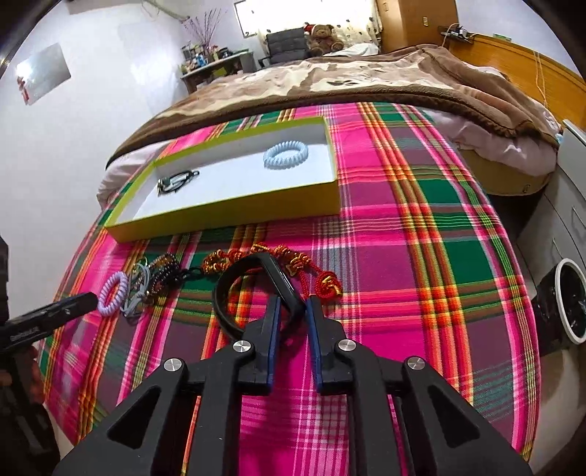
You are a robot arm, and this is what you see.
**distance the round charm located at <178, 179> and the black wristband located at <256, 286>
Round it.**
It's about 23 cm.

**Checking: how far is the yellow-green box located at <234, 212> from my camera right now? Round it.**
Roughly 18 cm.

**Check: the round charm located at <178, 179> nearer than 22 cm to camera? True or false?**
False

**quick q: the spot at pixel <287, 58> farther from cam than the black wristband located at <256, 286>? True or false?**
True

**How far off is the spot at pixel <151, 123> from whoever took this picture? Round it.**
Approximately 70 cm.

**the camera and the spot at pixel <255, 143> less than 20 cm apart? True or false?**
False

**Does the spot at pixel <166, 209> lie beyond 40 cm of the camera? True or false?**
False

